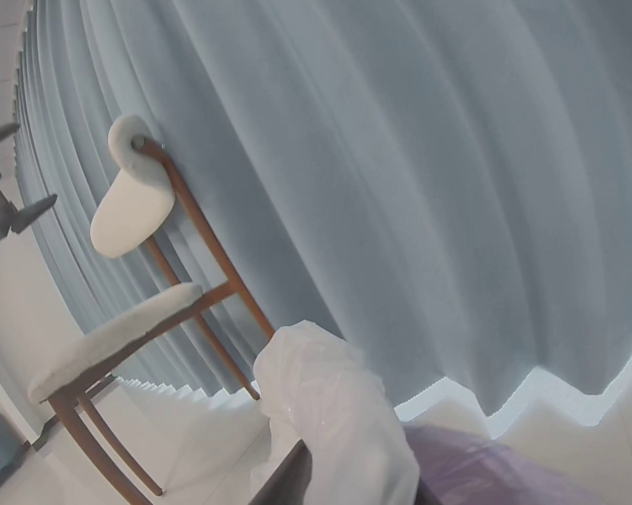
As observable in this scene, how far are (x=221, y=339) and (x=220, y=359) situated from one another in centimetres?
8.6

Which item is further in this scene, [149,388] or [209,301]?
[149,388]

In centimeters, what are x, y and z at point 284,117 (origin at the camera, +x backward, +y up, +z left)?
(-41.9, 21.4, 5.2)

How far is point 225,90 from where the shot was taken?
0.40m

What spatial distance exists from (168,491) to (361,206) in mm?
888

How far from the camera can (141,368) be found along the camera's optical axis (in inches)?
59.00

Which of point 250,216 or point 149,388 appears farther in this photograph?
point 149,388

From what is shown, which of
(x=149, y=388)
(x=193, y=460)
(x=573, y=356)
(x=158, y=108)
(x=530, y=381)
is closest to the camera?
(x=573, y=356)

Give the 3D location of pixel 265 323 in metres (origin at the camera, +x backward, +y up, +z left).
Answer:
(-0.542, -0.142, 0.105)

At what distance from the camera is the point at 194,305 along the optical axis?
518 mm

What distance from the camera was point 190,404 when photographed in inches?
38.91

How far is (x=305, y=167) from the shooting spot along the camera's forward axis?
428mm

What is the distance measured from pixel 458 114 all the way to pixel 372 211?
0.20 meters

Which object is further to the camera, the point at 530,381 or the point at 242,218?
the point at 242,218

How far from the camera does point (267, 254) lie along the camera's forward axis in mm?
547

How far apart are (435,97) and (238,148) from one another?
0.37 m

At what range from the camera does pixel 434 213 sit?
30.0cm

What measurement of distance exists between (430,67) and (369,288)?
33.7 centimetres

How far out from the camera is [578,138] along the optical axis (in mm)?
193

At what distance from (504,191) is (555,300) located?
176mm

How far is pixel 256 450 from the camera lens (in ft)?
1.88

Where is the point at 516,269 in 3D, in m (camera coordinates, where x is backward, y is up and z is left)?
(-0.321, -0.015, -0.279)

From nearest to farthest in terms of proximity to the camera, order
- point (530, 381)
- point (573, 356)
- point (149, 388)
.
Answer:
point (573, 356), point (530, 381), point (149, 388)
